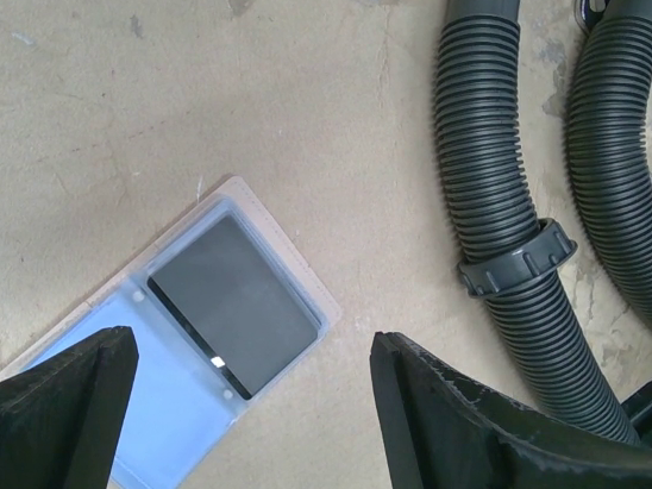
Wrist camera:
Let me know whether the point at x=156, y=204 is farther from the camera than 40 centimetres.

No.

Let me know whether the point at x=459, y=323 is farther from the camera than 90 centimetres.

No.

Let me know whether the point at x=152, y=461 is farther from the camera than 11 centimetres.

Yes.

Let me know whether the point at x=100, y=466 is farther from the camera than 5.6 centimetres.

Yes.

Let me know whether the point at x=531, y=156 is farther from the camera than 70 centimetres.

No.

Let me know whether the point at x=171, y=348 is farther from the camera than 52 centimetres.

No.

